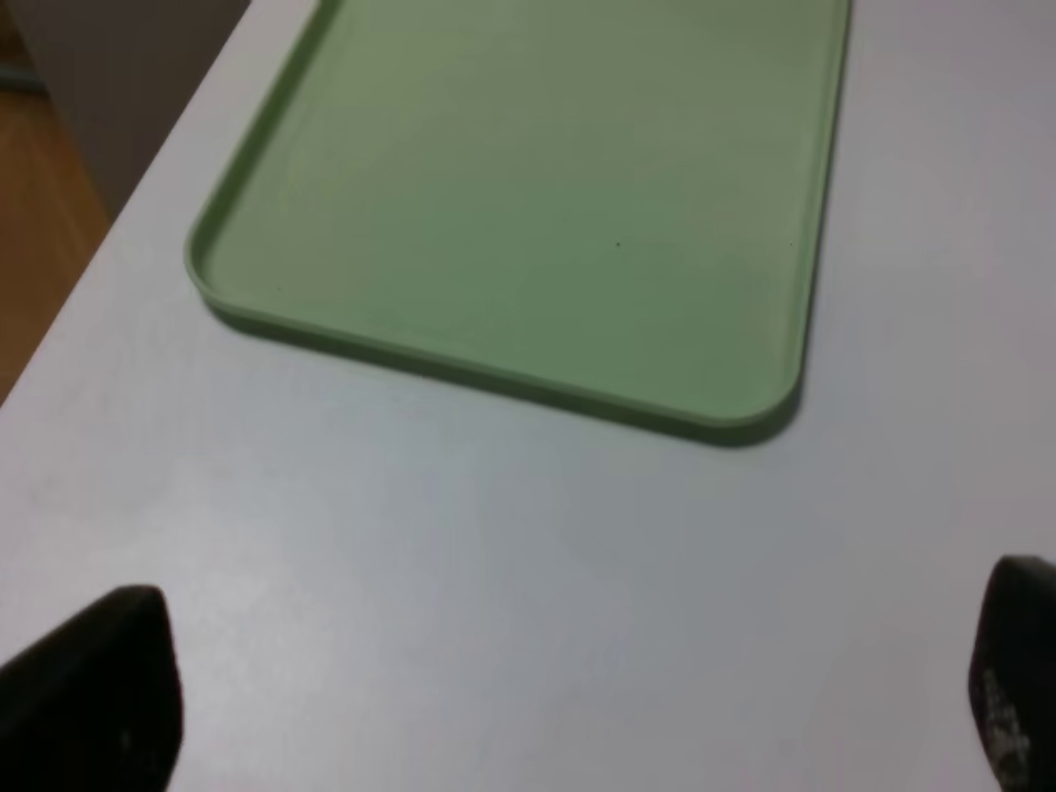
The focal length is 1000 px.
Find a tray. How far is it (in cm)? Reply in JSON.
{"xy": [555, 202], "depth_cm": 47.4}
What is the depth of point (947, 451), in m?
0.414
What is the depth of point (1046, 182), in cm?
49.9
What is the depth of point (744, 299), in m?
0.447
